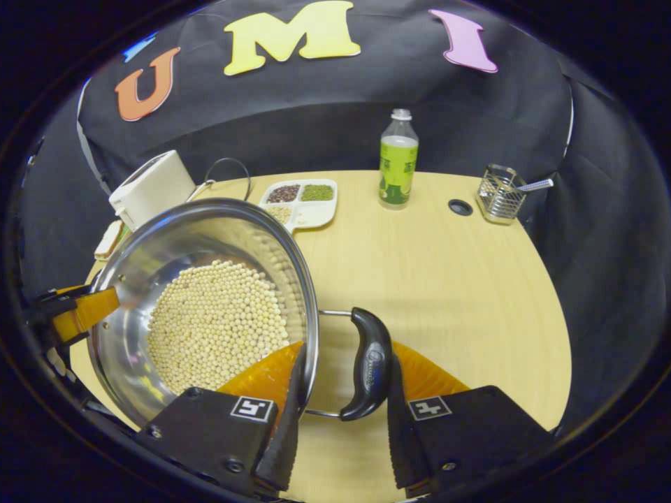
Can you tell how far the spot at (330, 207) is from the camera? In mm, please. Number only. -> 427
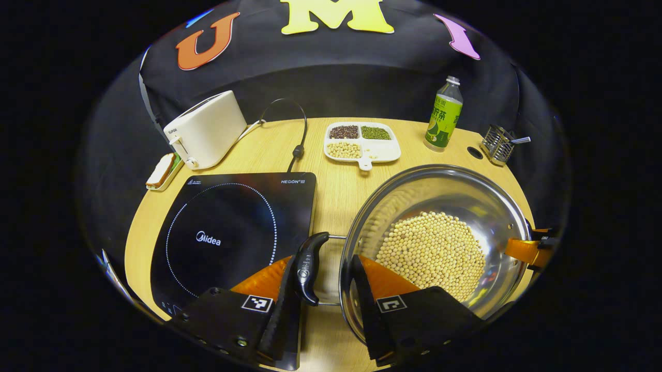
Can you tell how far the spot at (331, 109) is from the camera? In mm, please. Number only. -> 468
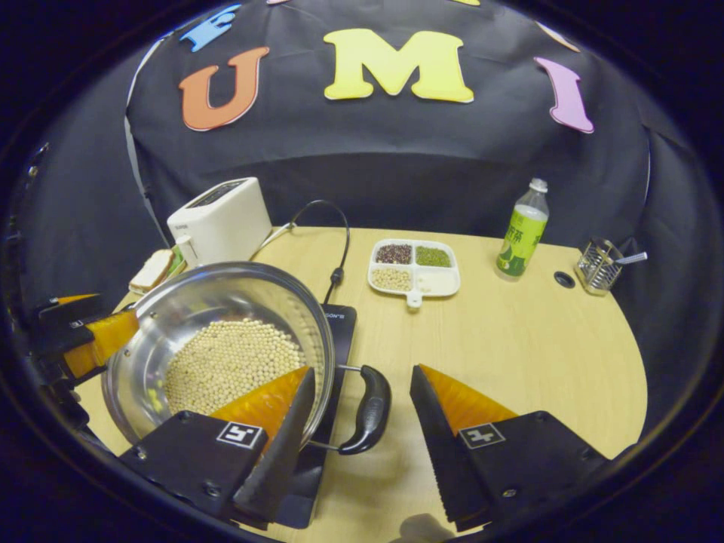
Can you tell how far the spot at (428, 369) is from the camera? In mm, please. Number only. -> 131
